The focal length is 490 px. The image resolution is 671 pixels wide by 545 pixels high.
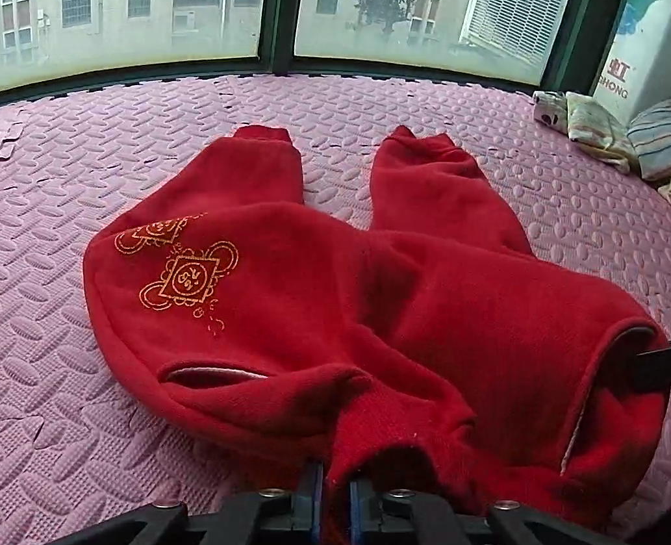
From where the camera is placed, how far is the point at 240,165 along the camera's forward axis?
40.2 centimetres

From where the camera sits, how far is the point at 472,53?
866 mm

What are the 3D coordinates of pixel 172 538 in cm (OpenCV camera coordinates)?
(-3.1, 4.9, 7.8)

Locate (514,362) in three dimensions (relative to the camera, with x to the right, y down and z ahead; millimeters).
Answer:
(80, 38, 201)

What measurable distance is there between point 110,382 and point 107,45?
62.4 centimetres

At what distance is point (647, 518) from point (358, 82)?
0.704m

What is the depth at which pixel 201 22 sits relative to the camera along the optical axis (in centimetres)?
67.4

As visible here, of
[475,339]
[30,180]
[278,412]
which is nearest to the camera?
[278,412]

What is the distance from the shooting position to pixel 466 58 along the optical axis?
0.871 metres

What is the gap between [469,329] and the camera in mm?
212

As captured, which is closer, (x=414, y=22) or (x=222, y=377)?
(x=222, y=377)

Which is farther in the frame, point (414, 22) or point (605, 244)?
point (414, 22)

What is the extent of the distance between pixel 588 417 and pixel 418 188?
0.247 metres

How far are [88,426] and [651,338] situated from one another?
0.289 meters

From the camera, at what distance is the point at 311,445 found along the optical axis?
156mm

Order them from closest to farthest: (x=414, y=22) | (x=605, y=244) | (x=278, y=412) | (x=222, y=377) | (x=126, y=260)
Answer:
(x=278, y=412)
(x=222, y=377)
(x=126, y=260)
(x=605, y=244)
(x=414, y=22)

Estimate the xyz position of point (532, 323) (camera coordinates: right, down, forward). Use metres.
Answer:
(0.090, 0.021, 0.206)

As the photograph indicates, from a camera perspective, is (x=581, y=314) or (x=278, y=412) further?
(x=581, y=314)

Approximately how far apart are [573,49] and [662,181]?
0.394 m

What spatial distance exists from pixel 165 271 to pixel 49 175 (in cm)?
28.3

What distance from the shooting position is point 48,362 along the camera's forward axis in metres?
0.248

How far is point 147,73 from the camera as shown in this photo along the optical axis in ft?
2.203

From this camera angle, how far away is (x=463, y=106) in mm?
729
